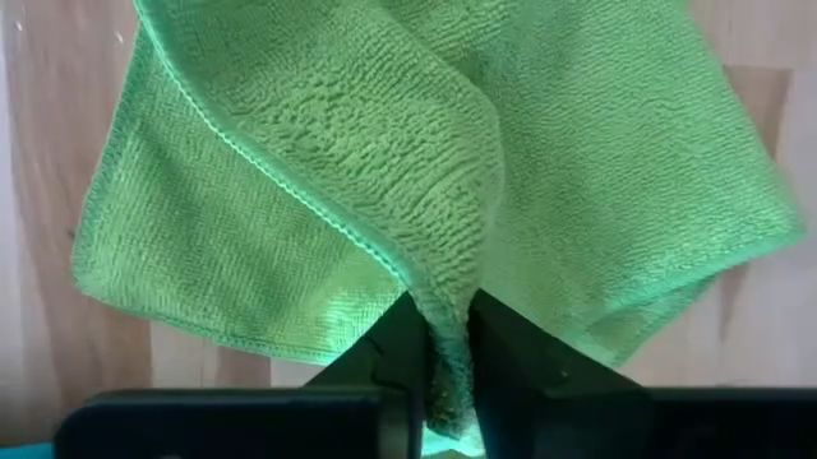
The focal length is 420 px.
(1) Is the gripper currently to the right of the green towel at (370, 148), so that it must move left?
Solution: yes
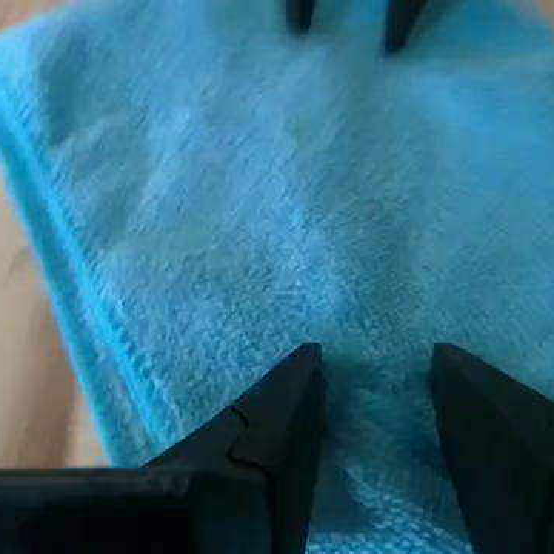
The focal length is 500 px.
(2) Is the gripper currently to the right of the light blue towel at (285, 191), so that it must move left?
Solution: yes
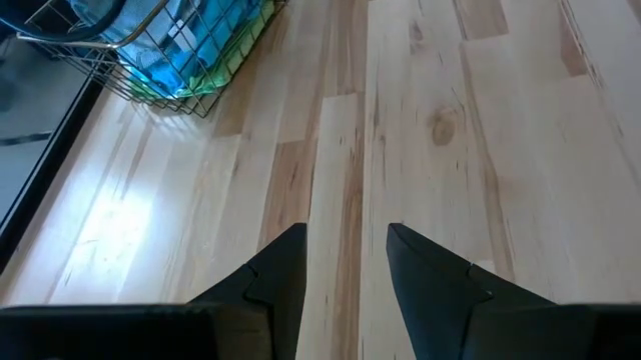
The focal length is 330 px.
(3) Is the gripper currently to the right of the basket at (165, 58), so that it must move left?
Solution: yes
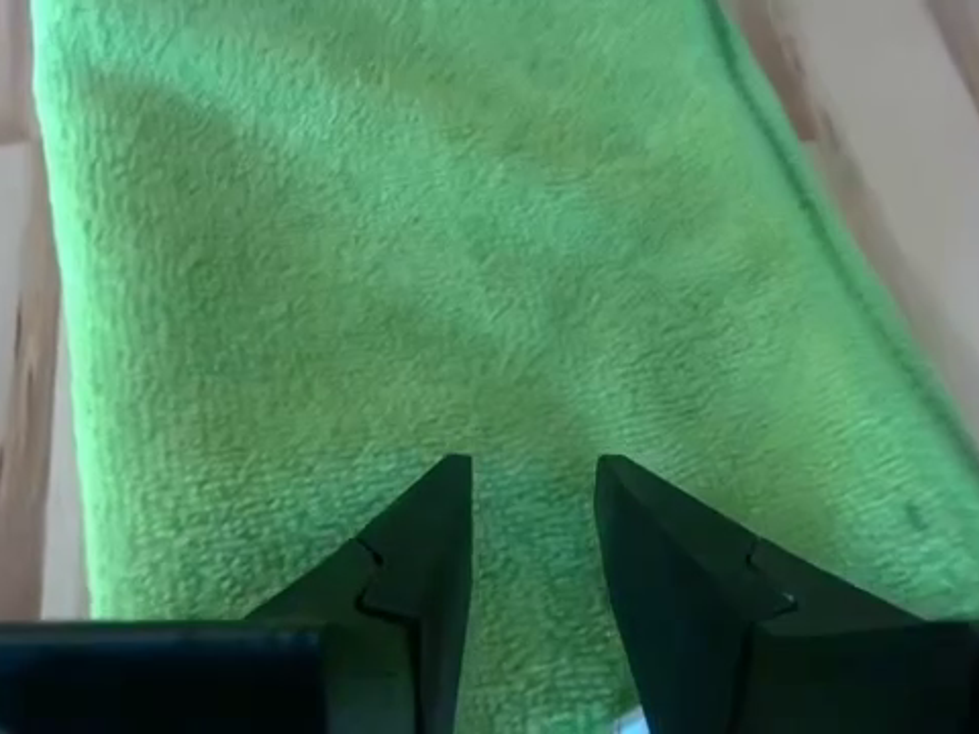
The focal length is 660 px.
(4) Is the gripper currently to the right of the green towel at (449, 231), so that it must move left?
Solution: yes
